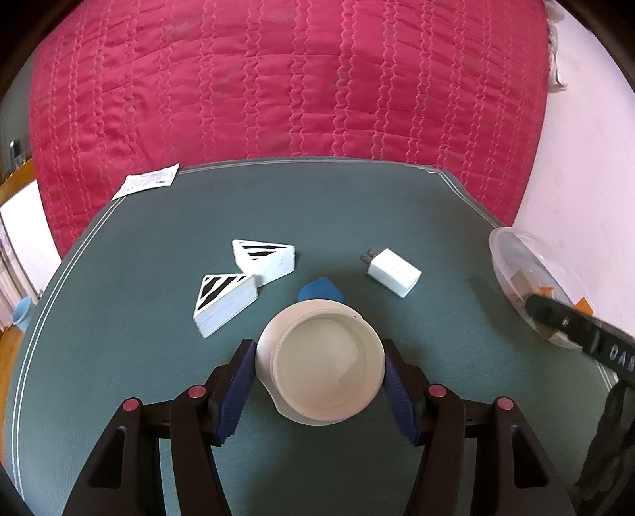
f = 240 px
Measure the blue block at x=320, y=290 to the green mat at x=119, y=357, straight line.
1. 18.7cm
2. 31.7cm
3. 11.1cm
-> 1.
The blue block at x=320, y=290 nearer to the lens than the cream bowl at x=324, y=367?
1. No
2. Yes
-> 1.
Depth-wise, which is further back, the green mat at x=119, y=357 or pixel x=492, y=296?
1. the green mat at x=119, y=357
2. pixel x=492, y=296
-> 2.
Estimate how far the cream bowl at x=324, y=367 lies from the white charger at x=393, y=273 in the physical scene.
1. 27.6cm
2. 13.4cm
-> 2.
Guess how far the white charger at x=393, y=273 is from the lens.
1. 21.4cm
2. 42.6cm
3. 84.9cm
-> 1.
